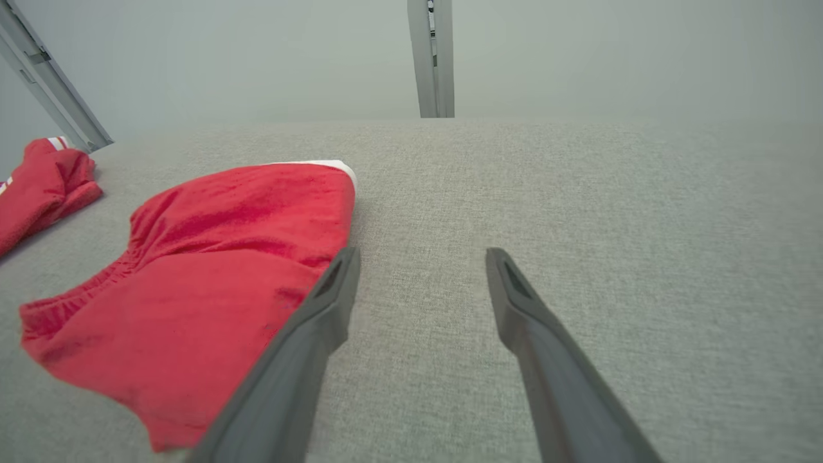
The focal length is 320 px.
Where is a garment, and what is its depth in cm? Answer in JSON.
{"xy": [155, 335], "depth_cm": 13.9}
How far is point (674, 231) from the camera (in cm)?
19.3
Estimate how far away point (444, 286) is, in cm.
18.2
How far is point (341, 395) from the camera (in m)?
0.15
